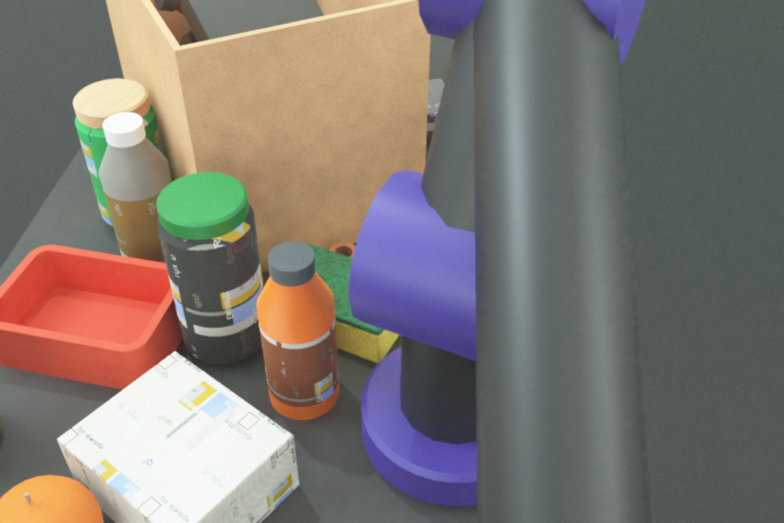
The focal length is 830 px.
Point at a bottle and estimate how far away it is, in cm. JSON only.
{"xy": [298, 334], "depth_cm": 54.4}
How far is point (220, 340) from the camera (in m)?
0.62
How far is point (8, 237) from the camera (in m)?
1.91
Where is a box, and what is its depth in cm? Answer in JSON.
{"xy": [181, 452], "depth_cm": 51.4}
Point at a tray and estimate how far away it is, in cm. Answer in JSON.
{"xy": [87, 310], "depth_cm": 68.2}
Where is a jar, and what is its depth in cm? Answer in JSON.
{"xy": [212, 265], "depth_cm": 57.0}
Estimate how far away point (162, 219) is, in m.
0.56
